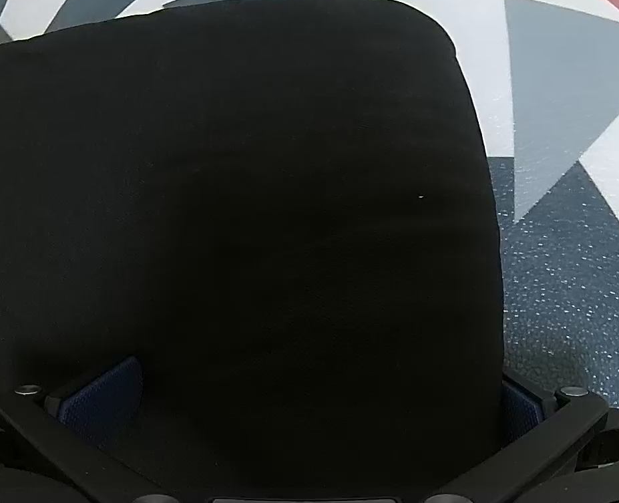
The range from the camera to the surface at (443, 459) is 104 millimeters.
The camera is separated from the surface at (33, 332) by 133 millimeters.
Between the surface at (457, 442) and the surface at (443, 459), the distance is 5 millimeters.
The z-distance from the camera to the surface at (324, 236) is 125 millimeters.
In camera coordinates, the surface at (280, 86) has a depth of 141 millimeters.
